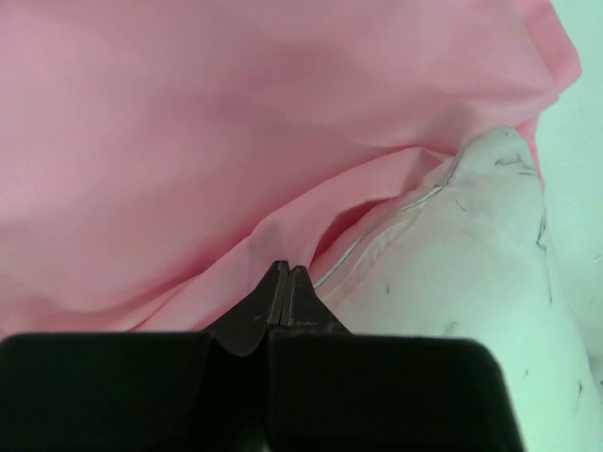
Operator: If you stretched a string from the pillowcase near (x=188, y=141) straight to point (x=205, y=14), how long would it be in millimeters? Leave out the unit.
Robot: 62
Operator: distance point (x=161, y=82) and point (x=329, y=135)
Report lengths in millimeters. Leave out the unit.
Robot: 93
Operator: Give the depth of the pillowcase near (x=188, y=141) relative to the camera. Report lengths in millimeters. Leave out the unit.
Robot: 199
